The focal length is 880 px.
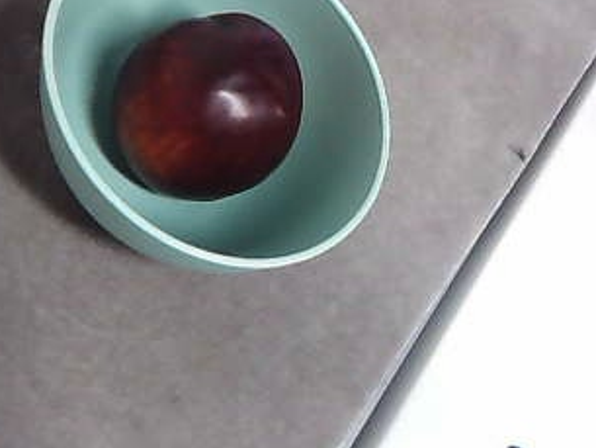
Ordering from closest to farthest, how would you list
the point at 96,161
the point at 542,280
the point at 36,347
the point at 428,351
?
the point at 36,347 < the point at 96,161 < the point at 428,351 < the point at 542,280

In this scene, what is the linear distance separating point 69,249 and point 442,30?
0.211 metres

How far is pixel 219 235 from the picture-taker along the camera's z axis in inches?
12.46

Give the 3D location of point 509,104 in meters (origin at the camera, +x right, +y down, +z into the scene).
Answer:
(0.099, -0.056, 0.423)

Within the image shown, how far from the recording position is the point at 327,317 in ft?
1.110

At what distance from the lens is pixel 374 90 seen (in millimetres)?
315

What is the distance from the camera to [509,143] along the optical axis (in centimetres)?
41.5

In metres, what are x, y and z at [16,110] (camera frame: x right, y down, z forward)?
(-0.097, -0.039, 0.306)

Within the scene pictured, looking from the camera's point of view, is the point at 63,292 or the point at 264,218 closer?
the point at 63,292

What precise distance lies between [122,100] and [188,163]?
1.26 inches

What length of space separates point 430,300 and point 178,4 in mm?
153

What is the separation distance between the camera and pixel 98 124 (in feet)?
1.037

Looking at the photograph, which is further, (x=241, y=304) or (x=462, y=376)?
(x=462, y=376)

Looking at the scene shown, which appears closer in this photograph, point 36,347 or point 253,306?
point 36,347

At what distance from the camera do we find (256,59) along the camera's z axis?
283 millimetres

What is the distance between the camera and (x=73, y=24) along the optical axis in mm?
296

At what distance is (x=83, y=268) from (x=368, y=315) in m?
0.114

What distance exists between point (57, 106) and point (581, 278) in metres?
0.256

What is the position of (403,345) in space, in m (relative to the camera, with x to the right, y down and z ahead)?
(0.042, 0.048, 0.351)

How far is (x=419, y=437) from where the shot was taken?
0.339m

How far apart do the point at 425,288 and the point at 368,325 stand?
0.034 metres

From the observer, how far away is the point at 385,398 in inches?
13.54

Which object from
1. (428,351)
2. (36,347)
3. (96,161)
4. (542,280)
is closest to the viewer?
(36,347)
